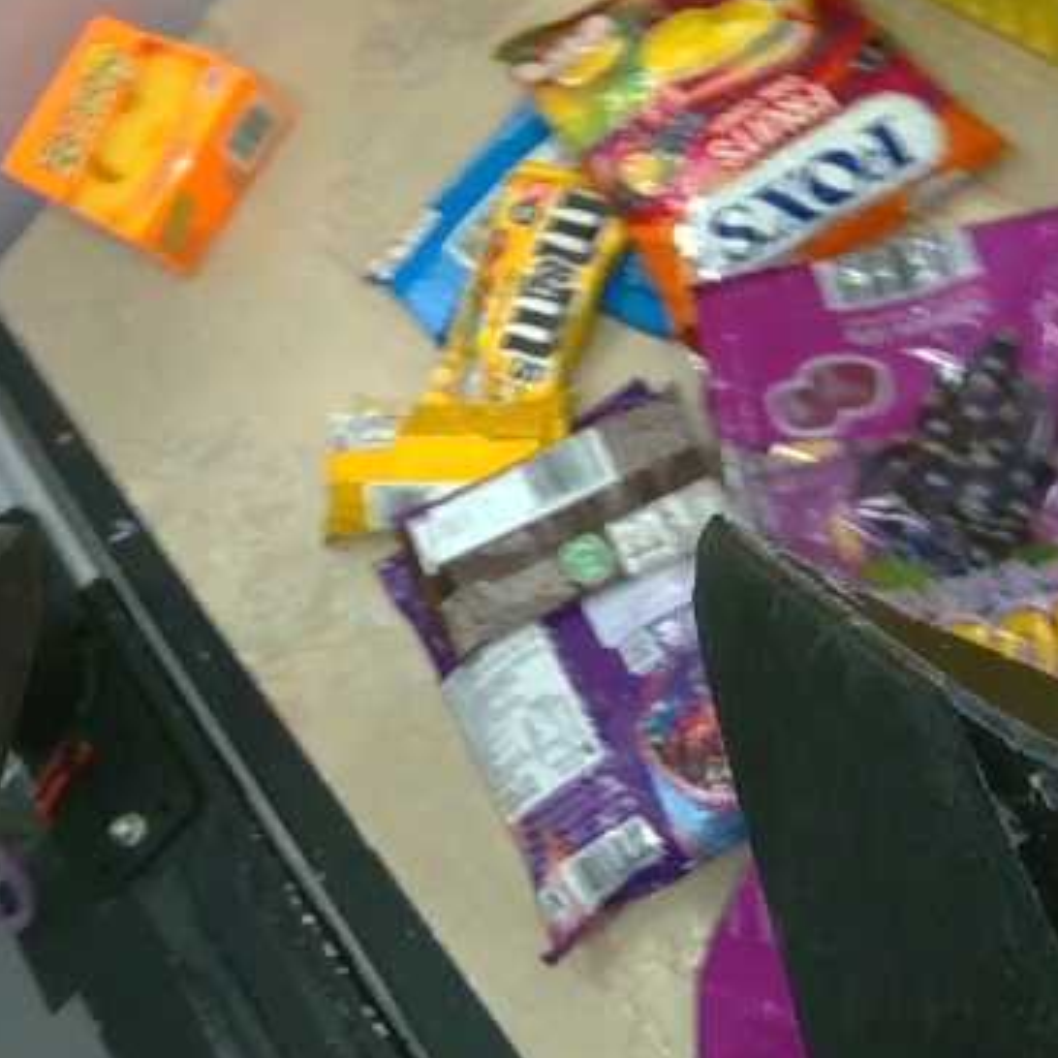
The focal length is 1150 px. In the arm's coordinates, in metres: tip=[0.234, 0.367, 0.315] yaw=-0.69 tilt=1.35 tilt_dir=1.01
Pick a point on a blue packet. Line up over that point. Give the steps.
Blue packet: pixel (428, 263)
Where the gripper would land: (809, 784)
Gap right in the image ≈ -0.118 m
Gap up in the image ≈ 0.220 m
Image right, in the arm's axes = (cos(yaw), sin(yaw)) = (cos(-0.69), sin(-0.69)) = (0.771, -0.637)
Image up, in the arm's axes = (-sin(yaw), cos(yaw)) = (0.637, 0.771)
Move = gap right * image right + gap up * image up = -0.118 * (0.771, -0.637) + 0.220 * (0.637, 0.771) = (0.049, 0.245) m
New position = tip + move = (0.234, 0.367) + (0.049, 0.245) = (0.283, 0.612) m
Distance to move = sqrt(0.049^2 + 0.245^2) = 0.250 m
Lined up to begin with (within 0.02 m)? 0.250 >= 0.02, so no
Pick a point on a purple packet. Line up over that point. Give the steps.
Purple packet: pixel (585, 713)
Where the gripper would land: (809, 784)
Gap right in the image ≈ -0.064 m
Gap up in the image ≈ 0.024 m
Image right, in the arm's axes = (cos(yaw), sin(yaw)) = (cos(-0.69), sin(-0.69)) = (0.771, -0.637)
Image up, in the arm's axes = (-sin(yaw), cos(yaw)) = (0.637, 0.771)
Move = gap right * image right + gap up * image up = -0.064 * (0.771, -0.637) + 0.024 * (0.637, 0.771) = (-0.034, 0.059) m
New position = tip + move = (0.234, 0.367) + (-0.034, 0.059) = (0.200, 0.426) m
Distance to move = sqrt((-0.034)^2 + 0.059^2) = 0.068 m
Lined up to begin with (within 0.02 m)? 0.068 >= 0.02, so no
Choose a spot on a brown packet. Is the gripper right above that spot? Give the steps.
Brown packet: pixel (617, 501)
Where the gripper would land: (809, 784)
Gap right in the image ≈ -0.042 m
Gap up in the image ≈ 0.094 m
Image right, in the arm's axes = (cos(yaw), sin(yaw)) = (cos(-0.69), sin(-0.69)) = (0.771, -0.637)
Image up, in the arm's axes = (-sin(yaw), cos(yaw)) = (0.637, 0.771)
Move = gap right * image right + gap up * image up = -0.042 * (0.771, -0.637) + 0.094 * (0.637, 0.771) = (0.027, 0.099) m
New position = tip + move = (0.234, 0.367) + (0.027, 0.099) = (0.261, 0.466) m
Distance to move = sqrt(0.027^2 + 0.099^2) = 0.103 m
Lined up (within 0.02 m)? 0.103 >= 0.02, so no
